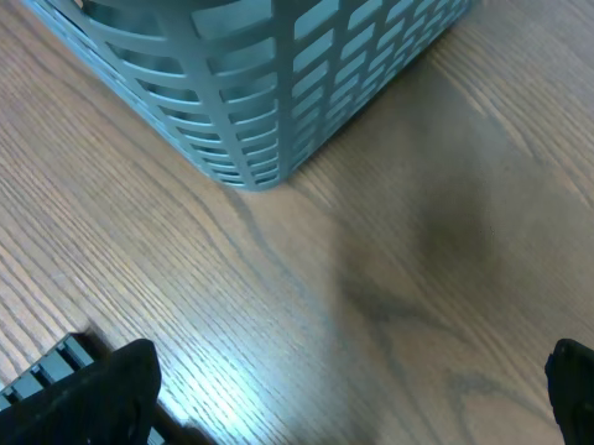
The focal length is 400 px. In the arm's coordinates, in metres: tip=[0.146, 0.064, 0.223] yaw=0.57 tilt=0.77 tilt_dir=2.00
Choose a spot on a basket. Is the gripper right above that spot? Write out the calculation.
Basket: pixel (244, 74)
Going straight down, the gripper lands at: (309, 354)
Offset right in the image ≈ -0.038 m
Offset up in the image ≈ 0.106 m
Image right, in the arm's axes = (cos(yaw), sin(yaw)) = (cos(0.57), sin(0.57)) = (0.842, 0.540)
Image up, in the arm's axes = (-sin(yaw), cos(yaw)) = (-0.540, 0.842)
Move = offset right × image right + offset up × image up = -0.038 × (0.842, 0.540) + 0.106 × (-0.540, 0.842) = (-0.089, 0.069) m
New position = tip + move = (0.146, 0.064) + (-0.089, 0.069) = (0.057, 0.133) m
Length of the move = √((-0.089)² + 0.069²) = 0.113 m
Lined up (within 0.02 m)? 0.113 ≥ 0.02, so no
